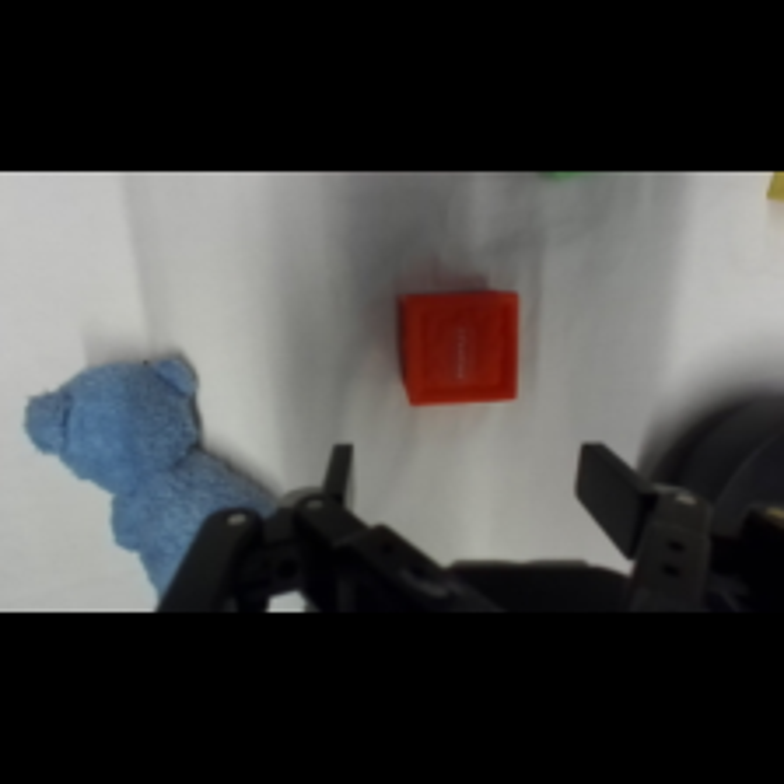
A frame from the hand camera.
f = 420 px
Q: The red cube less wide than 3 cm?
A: No.
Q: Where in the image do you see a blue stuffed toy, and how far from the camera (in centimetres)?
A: (148, 442), 22.6 cm
